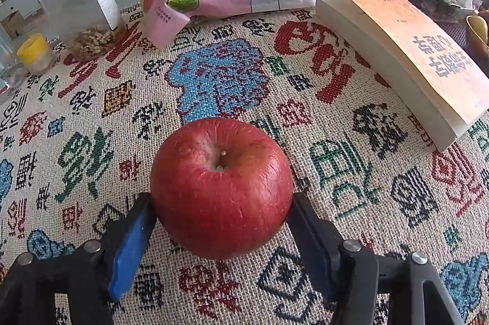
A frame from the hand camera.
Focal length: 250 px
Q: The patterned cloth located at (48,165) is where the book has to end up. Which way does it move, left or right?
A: left
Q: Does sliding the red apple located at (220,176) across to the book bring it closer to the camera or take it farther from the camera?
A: farther
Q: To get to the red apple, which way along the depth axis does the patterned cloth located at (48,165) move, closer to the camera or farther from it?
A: closer
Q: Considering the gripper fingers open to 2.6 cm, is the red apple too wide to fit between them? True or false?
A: true
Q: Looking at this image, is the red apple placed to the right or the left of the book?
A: left
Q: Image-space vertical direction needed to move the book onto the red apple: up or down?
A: down
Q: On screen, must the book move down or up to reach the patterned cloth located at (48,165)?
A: down
